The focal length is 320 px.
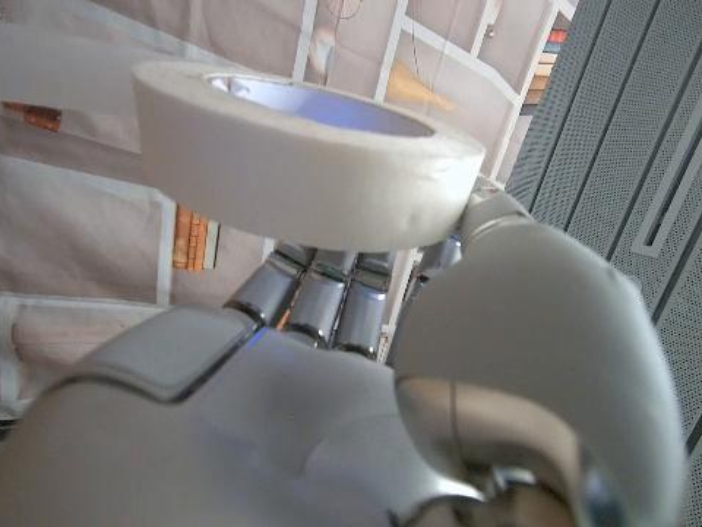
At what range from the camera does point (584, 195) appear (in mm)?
1238

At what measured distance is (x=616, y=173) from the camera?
1138 mm

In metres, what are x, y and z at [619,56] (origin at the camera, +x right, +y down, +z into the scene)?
(1.036, -0.734, 1.213)

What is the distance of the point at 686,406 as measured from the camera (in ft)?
2.82

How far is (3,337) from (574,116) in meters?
1.81

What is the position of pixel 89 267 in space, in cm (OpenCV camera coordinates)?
(-39.1, 0.6, 51.6)

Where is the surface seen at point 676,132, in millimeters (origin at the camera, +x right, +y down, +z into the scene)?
(1048, -388, 995)

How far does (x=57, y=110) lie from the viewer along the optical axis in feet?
1.47

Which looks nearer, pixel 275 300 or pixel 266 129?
pixel 266 129

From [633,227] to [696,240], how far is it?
0.17m

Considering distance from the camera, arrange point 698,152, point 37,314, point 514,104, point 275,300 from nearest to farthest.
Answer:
1. point 275,300
2. point 37,314
3. point 514,104
4. point 698,152

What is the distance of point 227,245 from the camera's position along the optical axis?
1.876 feet

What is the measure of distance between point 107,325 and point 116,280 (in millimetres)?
77

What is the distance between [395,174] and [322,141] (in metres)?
0.02

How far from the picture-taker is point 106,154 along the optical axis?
479 millimetres

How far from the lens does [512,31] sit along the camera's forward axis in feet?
2.00

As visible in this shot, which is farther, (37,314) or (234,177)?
(37,314)

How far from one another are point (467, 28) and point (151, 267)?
0.66m

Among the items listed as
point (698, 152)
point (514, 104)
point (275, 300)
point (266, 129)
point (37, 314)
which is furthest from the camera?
point (698, 152)

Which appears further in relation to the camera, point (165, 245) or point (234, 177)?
point (165, 245)

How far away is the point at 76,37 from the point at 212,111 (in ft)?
1.70

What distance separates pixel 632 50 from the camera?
1.17 metres

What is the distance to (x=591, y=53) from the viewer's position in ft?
4.33
